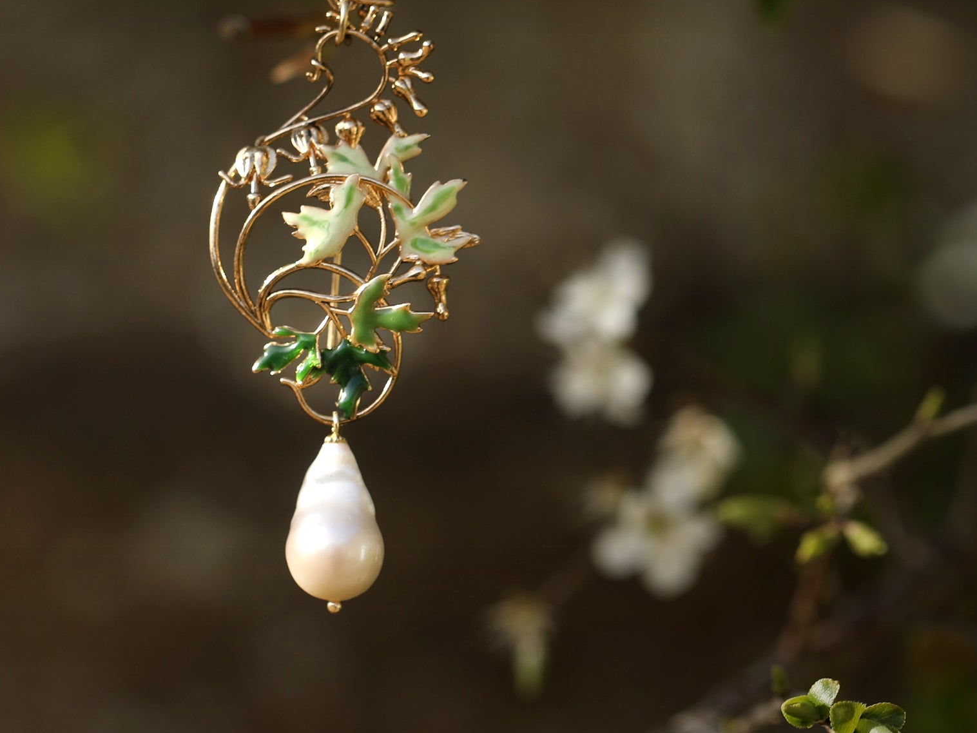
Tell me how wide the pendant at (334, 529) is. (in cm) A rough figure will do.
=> 1
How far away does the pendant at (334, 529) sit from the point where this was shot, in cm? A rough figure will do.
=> 17
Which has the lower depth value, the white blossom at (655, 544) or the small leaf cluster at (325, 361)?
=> small leaf cluster
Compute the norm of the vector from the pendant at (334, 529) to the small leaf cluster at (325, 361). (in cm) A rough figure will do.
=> 2
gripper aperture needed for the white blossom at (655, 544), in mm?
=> 17
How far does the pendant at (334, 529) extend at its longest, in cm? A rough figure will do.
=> 2
